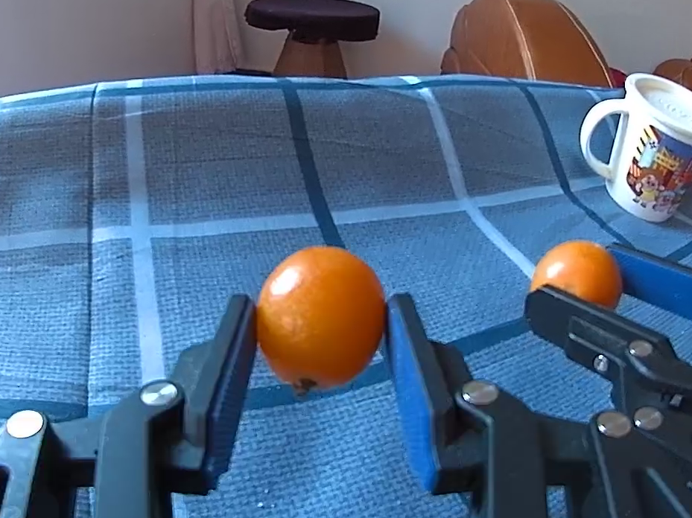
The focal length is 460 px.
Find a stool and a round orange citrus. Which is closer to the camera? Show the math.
Stool: at (318, 24), depth ≈ 182.9 cm
Round orange citrus: at (322, 306), depth ≈ 11.2 cm
Comparison: 11.2 < 182.9
Closer to the camera: round orange citrus
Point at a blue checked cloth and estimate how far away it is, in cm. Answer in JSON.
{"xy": [24, 252], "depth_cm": 21.0}
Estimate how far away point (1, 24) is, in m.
1.005
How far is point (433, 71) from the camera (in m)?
2.348
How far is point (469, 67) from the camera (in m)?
1.648
